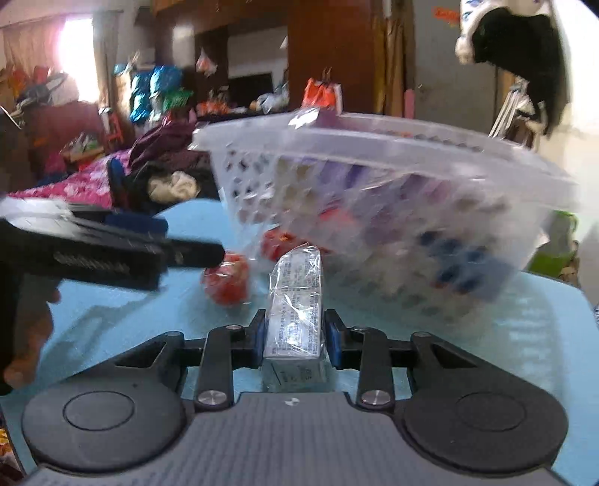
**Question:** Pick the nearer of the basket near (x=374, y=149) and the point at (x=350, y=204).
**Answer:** the basket near (x=374, y=149)

